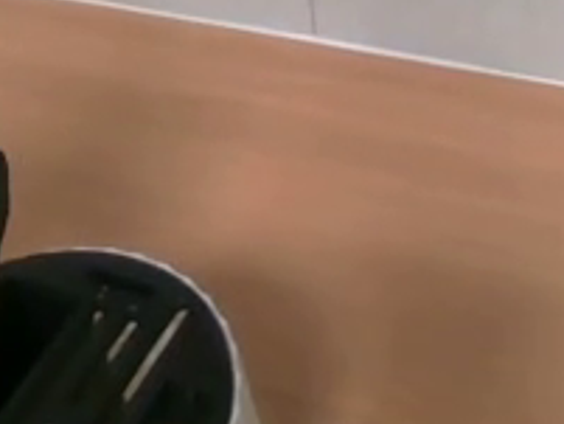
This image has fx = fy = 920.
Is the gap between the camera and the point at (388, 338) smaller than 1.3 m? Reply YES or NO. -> YES.
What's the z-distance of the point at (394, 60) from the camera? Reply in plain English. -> The point at (394, 60) is at a depth of 0.765 m.
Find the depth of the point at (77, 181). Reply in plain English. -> The point at (77, 181) has a depth from the camera of 0.716 m.
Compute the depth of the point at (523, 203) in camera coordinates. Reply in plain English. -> The range from the camera to the point at (523, 203) is 0.640 m.
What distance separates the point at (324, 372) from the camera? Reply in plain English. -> The distance between the lens and the point at (324, 372) is 0.560 m.
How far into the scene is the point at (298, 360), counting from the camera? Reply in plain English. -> The distance between the lens and the point at (298, 360) is 0.569 m.
